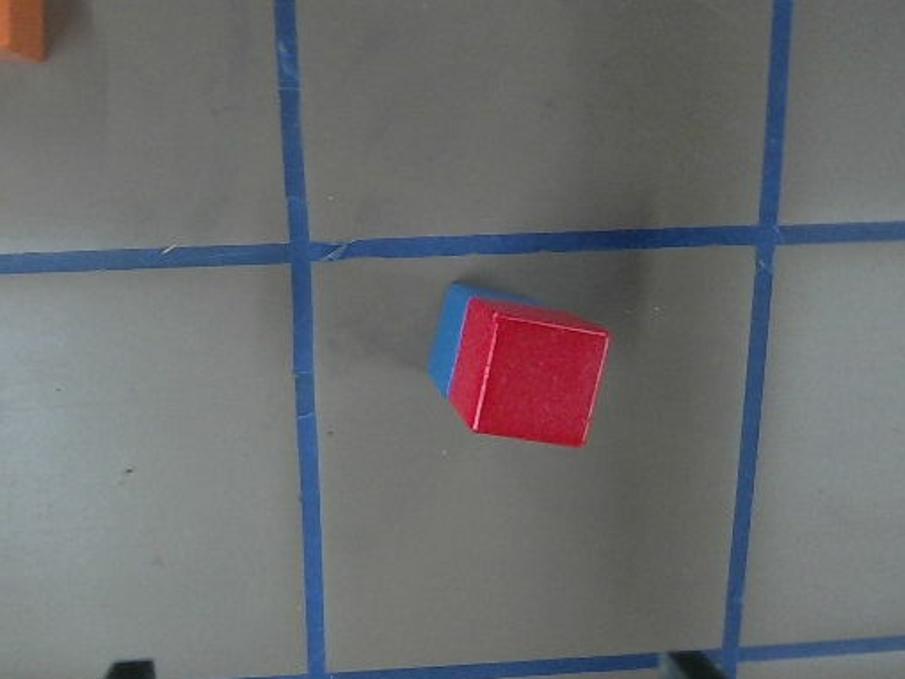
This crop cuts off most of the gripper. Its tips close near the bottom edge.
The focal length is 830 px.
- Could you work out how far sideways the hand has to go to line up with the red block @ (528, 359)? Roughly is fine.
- 6 cm to the right
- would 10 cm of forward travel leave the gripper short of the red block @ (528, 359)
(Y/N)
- Y
